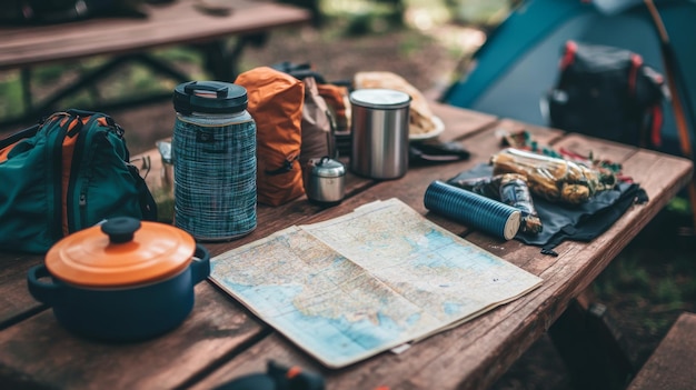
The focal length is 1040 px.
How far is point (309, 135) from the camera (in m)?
1.89
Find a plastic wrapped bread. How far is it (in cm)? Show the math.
Pixel: (553, 176)
Edge pixels: (491, 159), (613, 187)
Size in pixels = sqrt((613 - 491)^2 + (187 - 159)^2) = 125 px
True size ≈ 22.2 cm
Distance = focal length * true size / size in pixels = 1040 * 22.2 / 125 = 184.7 cm
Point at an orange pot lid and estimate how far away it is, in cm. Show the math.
Pixel: (121, 253)
Edge pixels: (46, 261), (195, 246)
Size in pixels = sqrt((195 - 46)^2 + (261 - 246)^2) = 150 px
True size ≈ 19.8 cm
Distance = focal length * true size / size in pixels = 1040 * 19.8 / 150 = 137.3 cm
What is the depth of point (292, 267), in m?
1.59
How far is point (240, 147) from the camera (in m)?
1.64
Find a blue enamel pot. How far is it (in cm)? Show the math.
Pixel: (120, 280)
Edge pixels: (29, 289), (209, 269)
Size in pixels = sqrt((209 - 29)^2 + (289 - 269)^2) = 181 px
True size ≈ 24.1 cm
Distance = focal length * true size / size in pixels = 1040 * 24.1 / 181 = 138.5 cm
